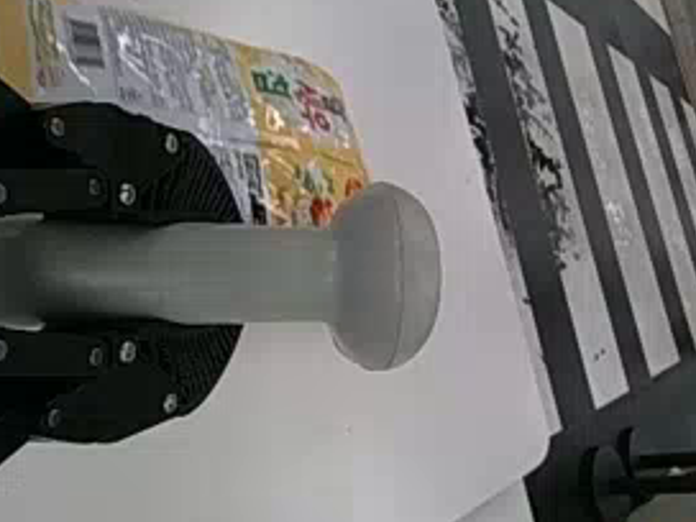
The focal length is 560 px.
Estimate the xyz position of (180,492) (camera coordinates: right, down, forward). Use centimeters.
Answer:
(-9.4, 13.2, 32.5)

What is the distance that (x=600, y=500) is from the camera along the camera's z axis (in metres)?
2.02

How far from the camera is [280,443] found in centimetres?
37.6

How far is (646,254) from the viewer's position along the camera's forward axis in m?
3.20

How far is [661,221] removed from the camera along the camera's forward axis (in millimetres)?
3593

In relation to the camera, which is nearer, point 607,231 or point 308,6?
point 308,6

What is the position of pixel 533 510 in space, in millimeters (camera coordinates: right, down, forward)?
(616, 832, 1772)

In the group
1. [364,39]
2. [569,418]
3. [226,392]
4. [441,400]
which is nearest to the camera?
[226,392]

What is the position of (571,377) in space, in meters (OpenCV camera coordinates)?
(0.917, 0.478, 2.181)

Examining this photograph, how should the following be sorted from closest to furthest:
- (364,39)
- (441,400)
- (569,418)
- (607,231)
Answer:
(441,400)
(364,39)
(569,418)
(607,231)

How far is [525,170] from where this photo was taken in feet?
7.87

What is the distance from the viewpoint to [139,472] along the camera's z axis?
0.32 m

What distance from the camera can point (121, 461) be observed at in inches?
12.22

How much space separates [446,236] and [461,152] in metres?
0.12

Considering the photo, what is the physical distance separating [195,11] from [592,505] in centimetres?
221.3

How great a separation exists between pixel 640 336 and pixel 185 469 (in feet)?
9.78

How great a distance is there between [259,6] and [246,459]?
0.36 metres

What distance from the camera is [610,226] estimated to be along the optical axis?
9.506ft

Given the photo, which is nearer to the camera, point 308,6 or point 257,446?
point 257,446

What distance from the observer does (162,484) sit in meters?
0.32

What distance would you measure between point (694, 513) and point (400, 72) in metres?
2.40

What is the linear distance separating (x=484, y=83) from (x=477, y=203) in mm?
1924

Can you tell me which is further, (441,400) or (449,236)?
(449,236)
